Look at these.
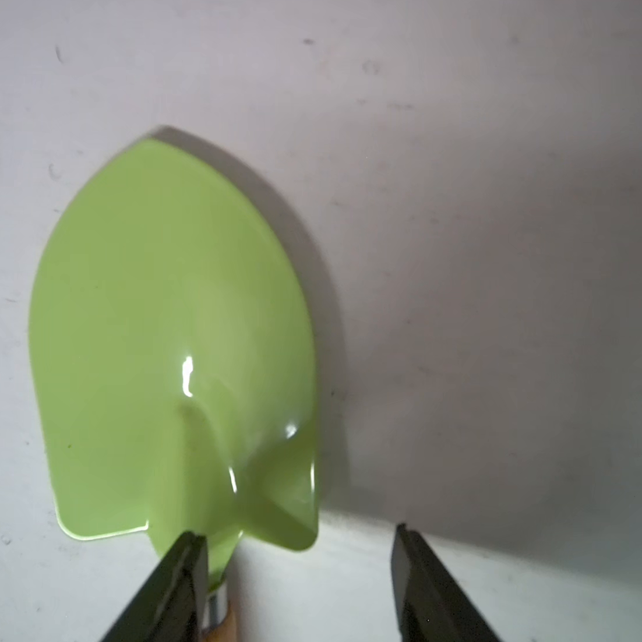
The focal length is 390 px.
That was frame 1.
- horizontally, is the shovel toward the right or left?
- left
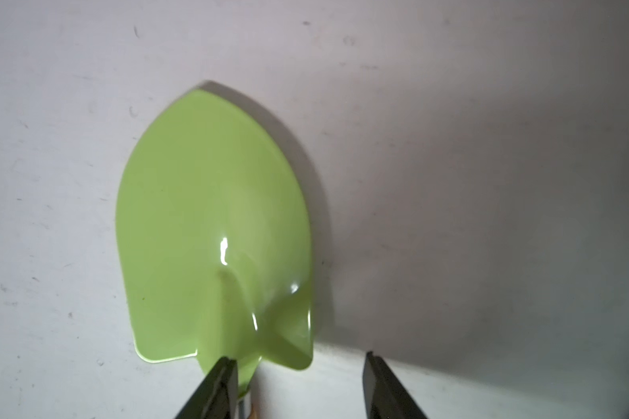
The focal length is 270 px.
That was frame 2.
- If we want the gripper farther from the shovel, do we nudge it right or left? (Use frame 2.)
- right
